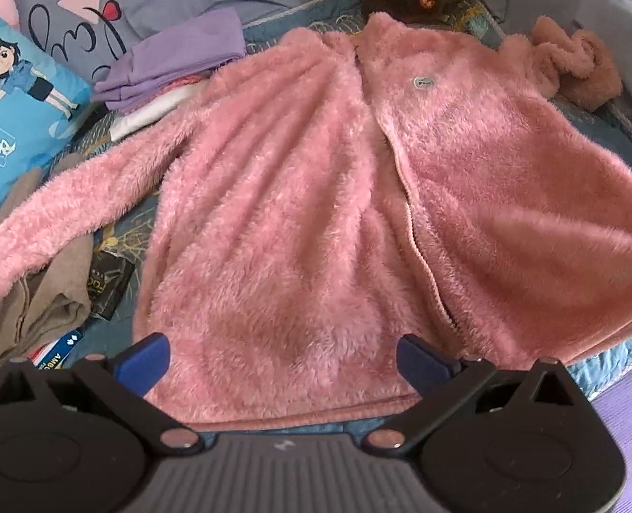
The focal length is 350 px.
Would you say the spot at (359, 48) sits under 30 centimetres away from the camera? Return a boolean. False
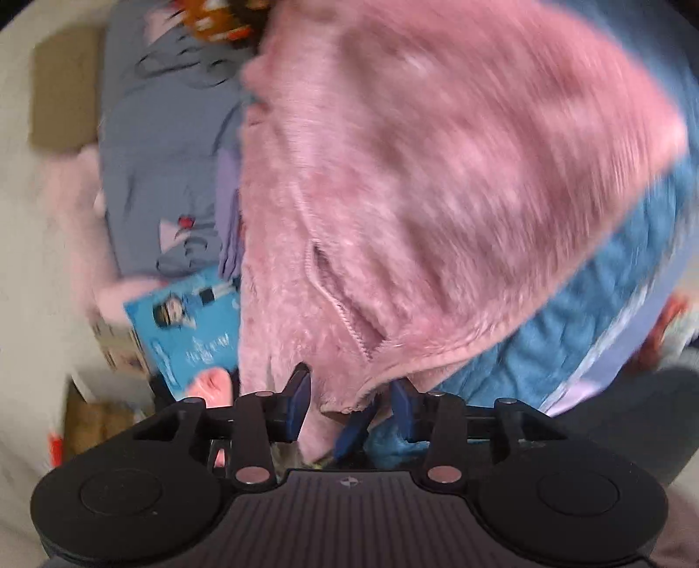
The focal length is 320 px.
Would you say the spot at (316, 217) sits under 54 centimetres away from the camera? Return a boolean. True
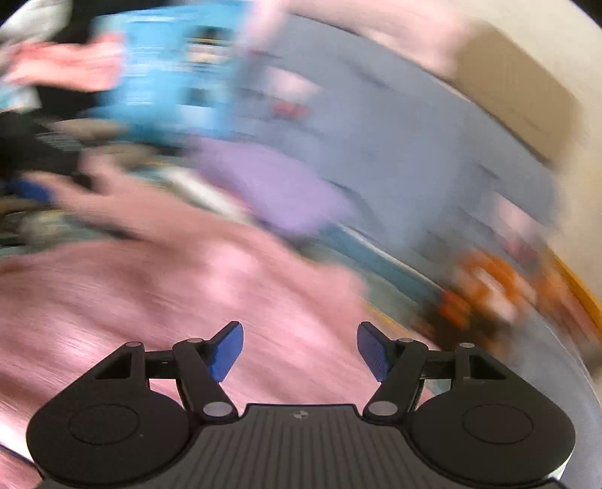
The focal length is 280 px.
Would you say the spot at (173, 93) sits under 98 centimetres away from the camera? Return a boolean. True
